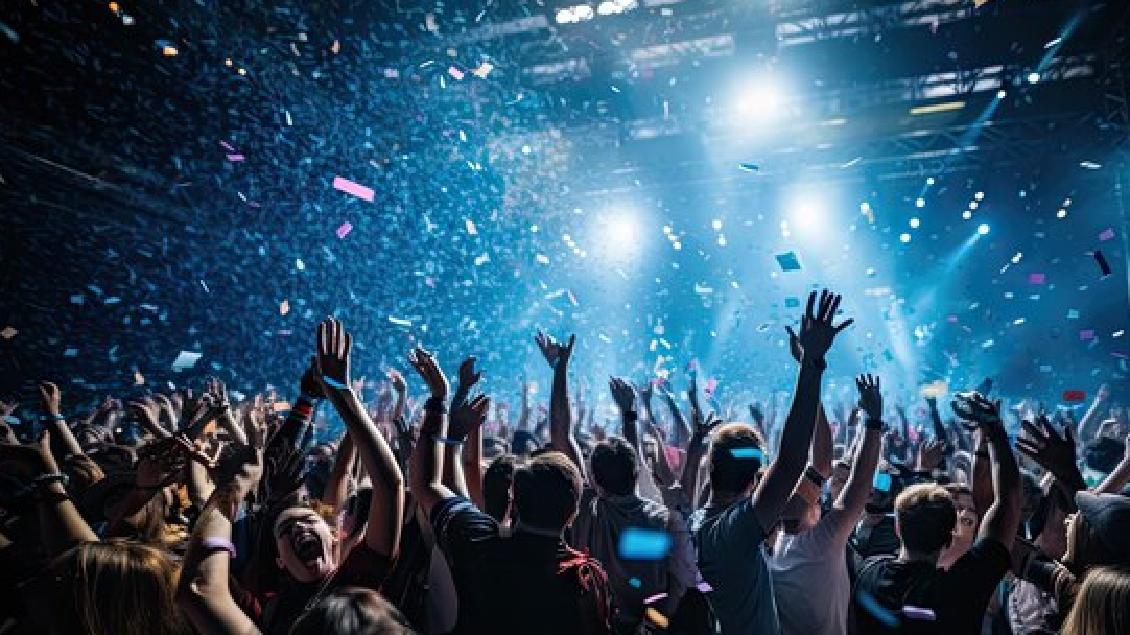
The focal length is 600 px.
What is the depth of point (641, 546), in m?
2.750
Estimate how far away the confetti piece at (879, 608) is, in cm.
207.6
